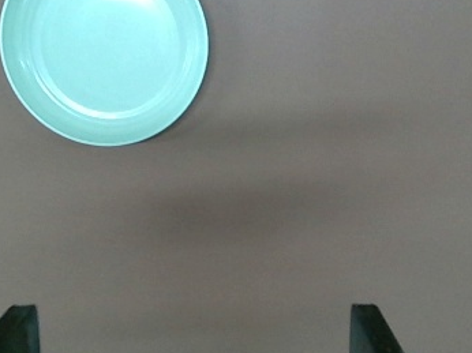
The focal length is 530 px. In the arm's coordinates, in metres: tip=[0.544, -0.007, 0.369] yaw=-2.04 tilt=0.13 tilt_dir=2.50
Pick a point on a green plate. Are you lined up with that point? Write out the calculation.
Green plate: pixel (104, 40)
Where the gripper would land: (227, 97)
Gap right in the image ≈ -0.120 m
Gap up in the image ≈ 0.059 m
Image right, in the arm's axes = (cos(yaw), sin(yaw)) = (cos(-2.04), sin(-2.04)) = (-0.452, -0.892)
Image up, in the arm's axes = (-sin(yaw), cos(yaw)) = (0.892, -0.452)
Move = gap right × image right + gap up × image up = -0.120 × (-0.452, -0.892) + 0.059 × (0.892, -0.452) = (0.107, 0.080) m
Target = tip + move = (0.544, -0.007) + (0.107, 0.080) = (0.651, 0.073) m
Length of the move = √(0.107² + 0.080²) = 0.134 m
Lined up (within 0.02 m)? 0.134 ≥ 0.02, so no
